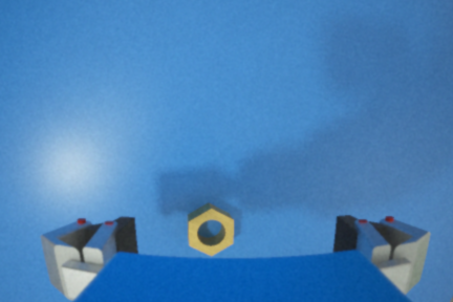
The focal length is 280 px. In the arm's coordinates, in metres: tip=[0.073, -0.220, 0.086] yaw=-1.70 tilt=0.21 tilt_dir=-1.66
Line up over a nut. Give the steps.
Nut: pixel (210, 241)
Spot straight below the gripper: (214, 203)
Gap right in the picture ≈ -0.005 m
Gap up in the picture ≈ -0.028 m
Picture right, in the arm's axes = (cos(yaw), sin(yaw)) = (cos(-1.70), sin(-1.70)) = (-0.129, -0.992)
Picture up, in the arm's axes = (-sin(yaw), cos(yaw)) = (0.992, -0.129)
Move = gap right × picture right + gap up × picture up = -0.005 × (-0.129, -0.992) + (-0.028) × (0.992, -0.129) = (-0.027, 0.009) m
Target = tip + move = (0.073, -0.220) + (-0.027, 0.009) = (0.046, -0.211) m
Distance to move = √((-0.027)² + 0.009²) = 0.028 m
Lined up to begin with (within 0.02 m)? 0.028 ≥ 0.02, so no
